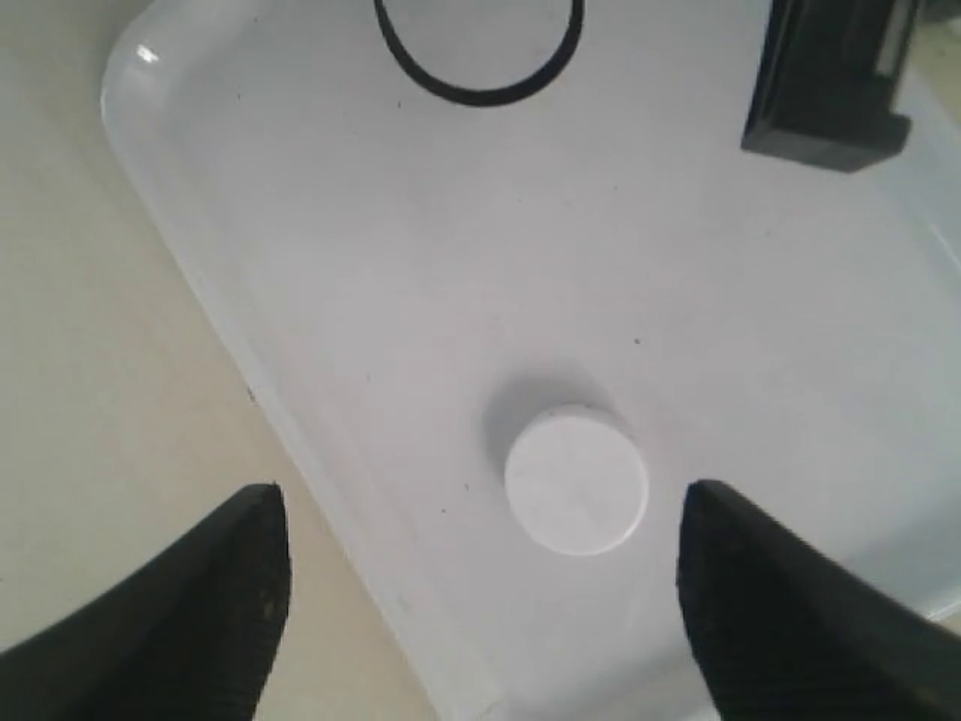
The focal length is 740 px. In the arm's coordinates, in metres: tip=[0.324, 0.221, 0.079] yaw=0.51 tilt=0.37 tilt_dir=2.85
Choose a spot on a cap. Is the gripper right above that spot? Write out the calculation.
Cap: pixel (578, 479)
Going straight down, the gripper lands at: (568, 417)
Gap right in the picture ≈ 0.004 m
Gap up in the picture ≈ -0.018 m
Picture right, in the arm's axes = (cos(yaw), sin(yaw)) = (cos(0.51), sin(0.51)) = (0.873, 0.488)
Picture up, in the arm's axes = (-sin(yaw), cos(yaw)) = (-0.488, 0.873)
Move = gap right × picture right + gap up × picture up = 0.004 × (0.873, 0.488) + (-0.018) × (-0.488, 0.873) = (0.012, -0.014) m
Target = tip + move = (0.324, 0.221) + (0.012, -0.014) = (0.336, 0.207) m
Length of the move = √(0.012² + (-0.014)²) = 0.018 m
Lined up (within 0.02 m)? 0.018 < 0.02, so yes
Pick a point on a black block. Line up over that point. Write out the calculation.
Black block: pixel (826, 90)
Going straight down, the gripper lands at: (568, 417)
Gap right in the picture ≈ 0.048 m
Gap up in the picture ≈ 0.071 m
Picture right, in the arm's axes = (cos(yaw), sin(yaw)) = (cos(0.51), sin(0.51)) = (0.873, 0.488)
Picture up, in the arm's axes = (-sin(yaw), cos(yaw)) = (-0.488, 0.873)
Move = gap right × picture right + gap up × picture up = 0.048 × (0.873, 0.488) + 0.071 × (-0.488, 0.873) = (0.007, 0.085) m
Target = tip + move = (0.324, 0.221) + (0.007, 0.085) = (0.331, 0.306) m
Length of the move = √(0.007² + 0.085²) = 0.085 m
Lined up before the move (within 0.02 m)? 0.085 ≥ 0.02, so no
